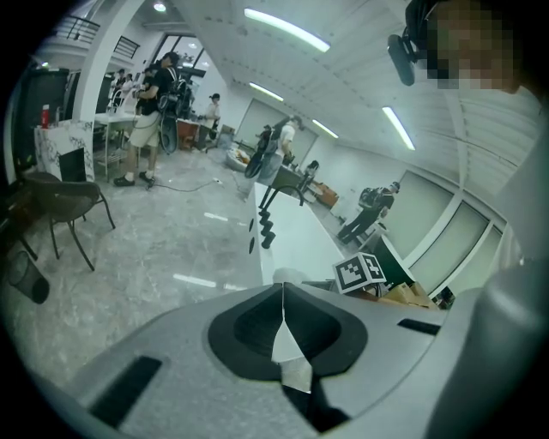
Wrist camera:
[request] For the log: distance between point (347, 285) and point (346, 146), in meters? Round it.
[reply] 6.0 m
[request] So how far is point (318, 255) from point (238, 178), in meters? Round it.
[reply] 2.5 m
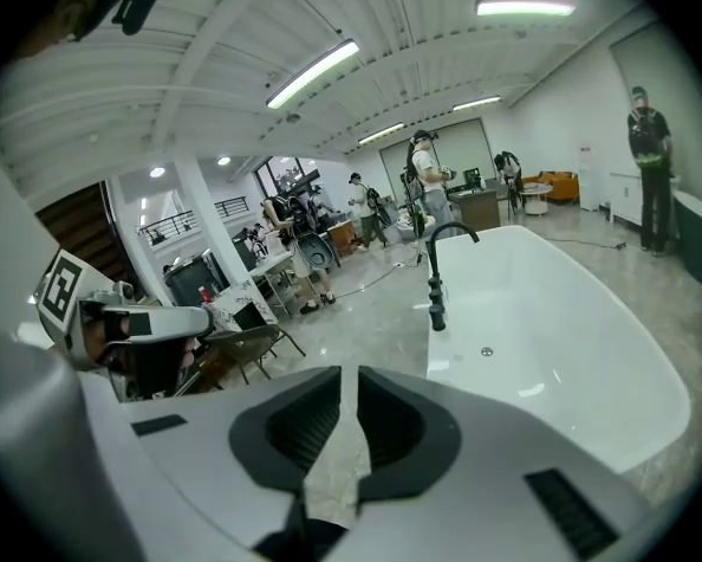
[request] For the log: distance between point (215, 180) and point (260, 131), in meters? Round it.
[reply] 6.4 m
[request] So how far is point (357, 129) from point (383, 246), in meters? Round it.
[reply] 3.0 m
